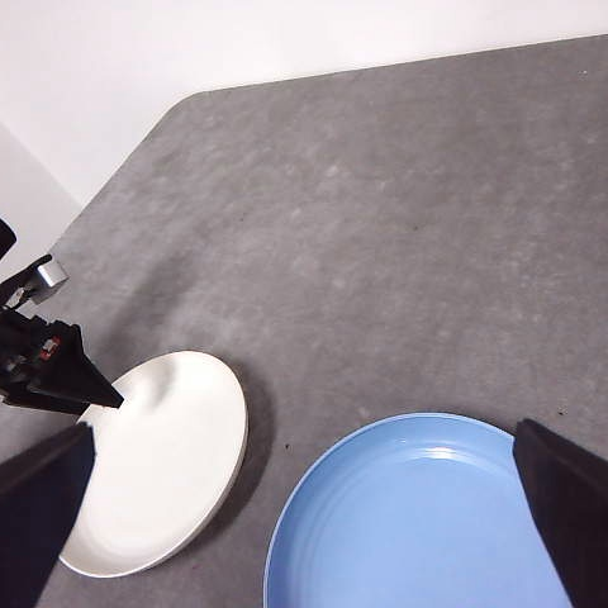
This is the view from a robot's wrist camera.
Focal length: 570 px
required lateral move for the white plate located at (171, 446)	Left.
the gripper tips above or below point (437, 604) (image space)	Above.
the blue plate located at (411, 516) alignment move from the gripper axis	70 mm to the right, then 198 mm down.
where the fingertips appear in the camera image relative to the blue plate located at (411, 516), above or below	Above.
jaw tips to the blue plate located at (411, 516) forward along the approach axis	198 mm.
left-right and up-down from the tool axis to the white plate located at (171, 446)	118 mm to the left, then 232 mm down.
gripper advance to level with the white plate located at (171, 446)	324 mm.
